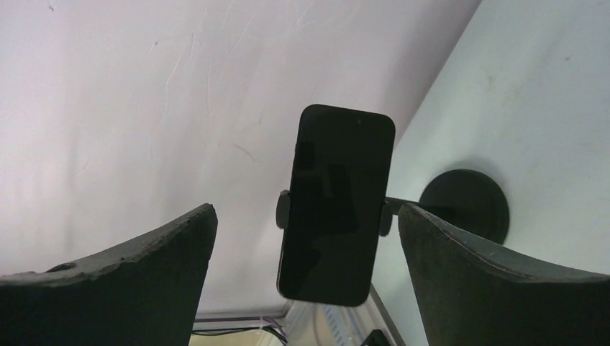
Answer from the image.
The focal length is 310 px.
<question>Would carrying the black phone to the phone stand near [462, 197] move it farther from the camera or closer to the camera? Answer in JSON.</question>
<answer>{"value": "farther"}</answer>
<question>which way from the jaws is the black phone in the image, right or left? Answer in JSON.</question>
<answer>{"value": "right"}</answer>
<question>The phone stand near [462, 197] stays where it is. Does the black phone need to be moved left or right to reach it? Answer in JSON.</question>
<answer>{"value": "right"}</answer>
